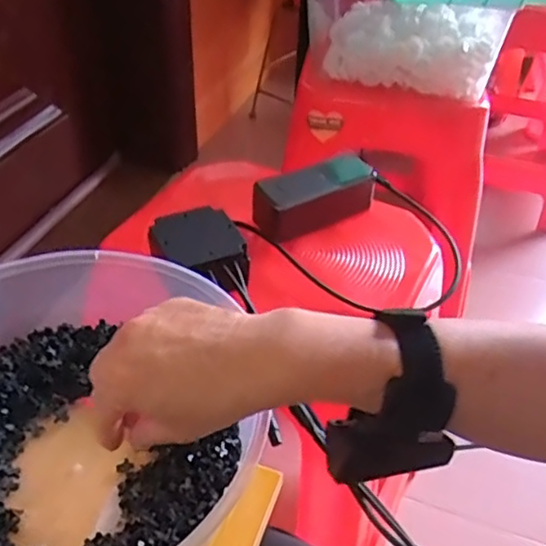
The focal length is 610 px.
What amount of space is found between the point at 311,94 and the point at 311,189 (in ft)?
1.063

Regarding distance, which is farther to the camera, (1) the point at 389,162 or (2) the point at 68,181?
(2) the point at 68,181

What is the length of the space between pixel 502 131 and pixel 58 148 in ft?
4.255

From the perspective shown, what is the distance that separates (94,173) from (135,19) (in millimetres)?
391

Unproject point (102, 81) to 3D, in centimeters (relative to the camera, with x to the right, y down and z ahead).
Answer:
(-40.1, -45.3, 144.0)

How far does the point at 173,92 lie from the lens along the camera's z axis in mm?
1506

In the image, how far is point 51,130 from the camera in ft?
4.684

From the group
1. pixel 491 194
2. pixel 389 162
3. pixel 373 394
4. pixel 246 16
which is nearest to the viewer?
pixel 373 394

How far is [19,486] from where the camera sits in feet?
1.257

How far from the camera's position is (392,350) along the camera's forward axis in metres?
0.303

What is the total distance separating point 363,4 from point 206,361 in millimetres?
898

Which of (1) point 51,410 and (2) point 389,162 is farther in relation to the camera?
(2) point 389,162

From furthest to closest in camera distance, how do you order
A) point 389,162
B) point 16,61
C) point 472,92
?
point 16,61 → point 389,162 → point 472,92

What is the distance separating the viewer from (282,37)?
1820 mm

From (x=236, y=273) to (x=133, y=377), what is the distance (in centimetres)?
24.2

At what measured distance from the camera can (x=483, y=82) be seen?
0.877 meters

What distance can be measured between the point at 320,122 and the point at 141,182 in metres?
0.792

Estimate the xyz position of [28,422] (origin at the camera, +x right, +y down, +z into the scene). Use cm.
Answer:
(-16.3, 9.9, 41.3)

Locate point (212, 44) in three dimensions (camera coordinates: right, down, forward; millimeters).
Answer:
(-180, -687, 1817)

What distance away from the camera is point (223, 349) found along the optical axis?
31.2 centimetres

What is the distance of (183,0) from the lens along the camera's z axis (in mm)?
1396

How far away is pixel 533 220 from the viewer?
4.705ft

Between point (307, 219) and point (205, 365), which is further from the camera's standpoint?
point (307, 219)
